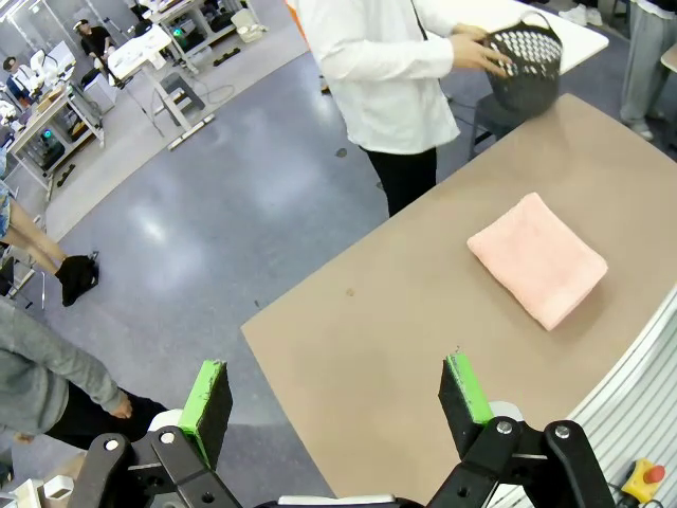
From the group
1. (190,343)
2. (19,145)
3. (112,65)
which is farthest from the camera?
(19,145)

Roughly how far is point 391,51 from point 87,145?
4609 millimetres

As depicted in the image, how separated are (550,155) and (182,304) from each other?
1980 mm

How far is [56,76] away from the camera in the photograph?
3.490 m

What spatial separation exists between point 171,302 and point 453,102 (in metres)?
2.211

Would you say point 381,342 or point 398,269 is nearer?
point 381,342

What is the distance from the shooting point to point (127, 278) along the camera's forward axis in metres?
2.364

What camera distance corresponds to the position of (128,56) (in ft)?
8.514

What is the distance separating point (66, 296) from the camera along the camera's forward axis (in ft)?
7.819

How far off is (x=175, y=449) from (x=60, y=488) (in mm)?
1390

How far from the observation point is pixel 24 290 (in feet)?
9.076

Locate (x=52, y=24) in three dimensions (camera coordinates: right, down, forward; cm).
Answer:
(-388.7, -321.2, 343.0)

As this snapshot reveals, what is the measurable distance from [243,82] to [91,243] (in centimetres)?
202.9

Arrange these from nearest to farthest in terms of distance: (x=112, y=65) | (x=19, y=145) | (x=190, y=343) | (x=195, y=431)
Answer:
(x=195, y=431) → (x=190, y=343) → (x=112, y=65) → (x=19, y=145)

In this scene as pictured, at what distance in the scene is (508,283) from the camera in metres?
0.702

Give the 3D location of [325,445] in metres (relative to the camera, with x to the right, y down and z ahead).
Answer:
(-0.023, 0.358, 0.685)

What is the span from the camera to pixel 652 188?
73.7 cm

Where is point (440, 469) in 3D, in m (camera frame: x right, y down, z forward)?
(0.187, 0.377, 0.604)

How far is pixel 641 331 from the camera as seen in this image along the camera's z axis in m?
0.599

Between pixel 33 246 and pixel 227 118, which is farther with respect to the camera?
pixel 227 118

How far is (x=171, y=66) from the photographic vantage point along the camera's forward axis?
422.1 centimetres

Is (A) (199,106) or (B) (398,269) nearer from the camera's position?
(B) (398,269)

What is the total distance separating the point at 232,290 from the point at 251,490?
1054mm
